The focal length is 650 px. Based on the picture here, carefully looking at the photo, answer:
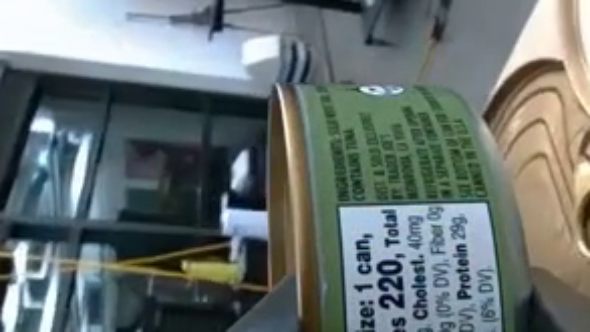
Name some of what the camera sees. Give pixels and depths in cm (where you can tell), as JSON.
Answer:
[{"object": "gold-lidded can", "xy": [570, 208]}, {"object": "green-labelled can", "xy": [389, 326], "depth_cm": 8.6}]

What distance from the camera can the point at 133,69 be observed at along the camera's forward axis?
4600 mm

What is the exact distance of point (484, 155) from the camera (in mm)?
98

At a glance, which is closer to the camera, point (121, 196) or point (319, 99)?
point (319, 99)

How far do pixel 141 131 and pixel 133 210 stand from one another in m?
0.61

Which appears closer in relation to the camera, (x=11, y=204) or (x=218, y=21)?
(x=218, y=21)

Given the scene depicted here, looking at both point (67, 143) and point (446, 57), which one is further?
point (67, 143)

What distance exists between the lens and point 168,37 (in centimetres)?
465.8

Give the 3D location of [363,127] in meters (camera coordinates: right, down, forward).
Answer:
(0.011, -0.006, 0.100)

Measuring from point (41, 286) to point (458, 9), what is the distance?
2.74m

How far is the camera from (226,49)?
186.49 inches

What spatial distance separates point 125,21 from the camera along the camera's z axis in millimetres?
4621

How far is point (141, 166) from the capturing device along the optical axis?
174.08 inches

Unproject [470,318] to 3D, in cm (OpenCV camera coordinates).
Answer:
(2.4, 2.1, 8.8)

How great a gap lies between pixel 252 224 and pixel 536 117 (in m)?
2.25

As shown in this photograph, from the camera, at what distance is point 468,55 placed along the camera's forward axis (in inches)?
102.86

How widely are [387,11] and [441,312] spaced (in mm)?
3668

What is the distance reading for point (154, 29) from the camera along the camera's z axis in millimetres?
4645
